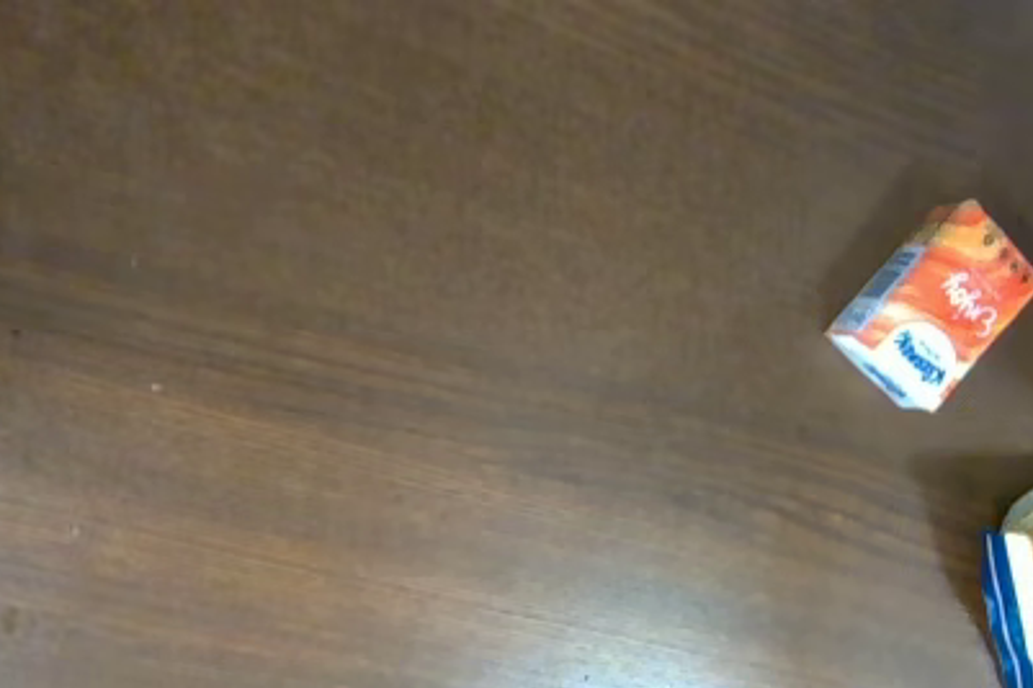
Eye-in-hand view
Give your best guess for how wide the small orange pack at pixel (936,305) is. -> 5.5 cm.
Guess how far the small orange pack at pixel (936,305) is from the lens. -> 34.6 cm.
